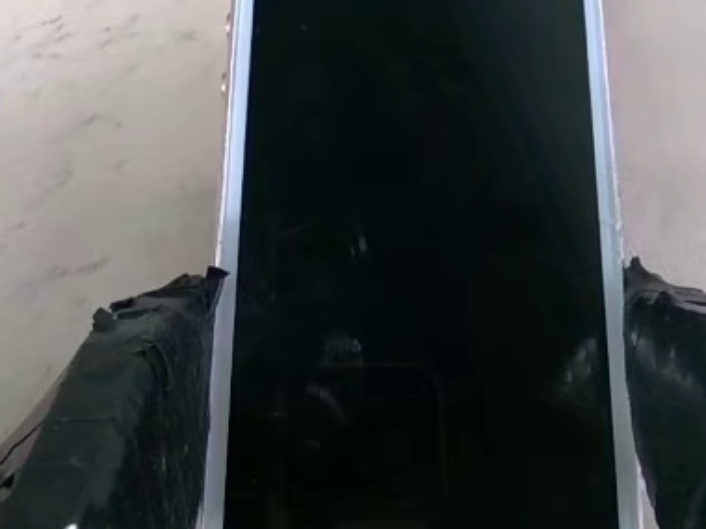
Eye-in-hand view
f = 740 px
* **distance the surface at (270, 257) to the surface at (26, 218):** 3.9cm
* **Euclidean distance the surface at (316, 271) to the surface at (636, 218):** 4.9cm
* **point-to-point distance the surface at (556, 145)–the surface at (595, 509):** 4.8cm
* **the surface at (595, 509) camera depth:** 9.1cm
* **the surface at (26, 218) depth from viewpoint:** 10.9cm
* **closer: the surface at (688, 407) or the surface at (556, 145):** the surface at (688, 407)
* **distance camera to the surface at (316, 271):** 9.9cm
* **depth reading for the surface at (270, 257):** 9.9cm
